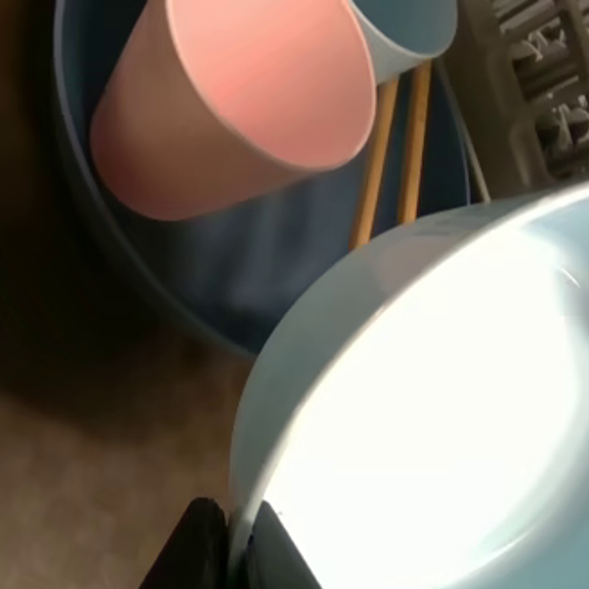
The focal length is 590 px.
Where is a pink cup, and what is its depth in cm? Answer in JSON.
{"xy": [237, 106], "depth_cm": 15.4}
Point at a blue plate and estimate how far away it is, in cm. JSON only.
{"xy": [221, 268], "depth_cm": 24.6}
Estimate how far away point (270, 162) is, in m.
0.161
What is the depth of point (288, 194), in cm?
27.5
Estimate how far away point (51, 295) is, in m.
0.206
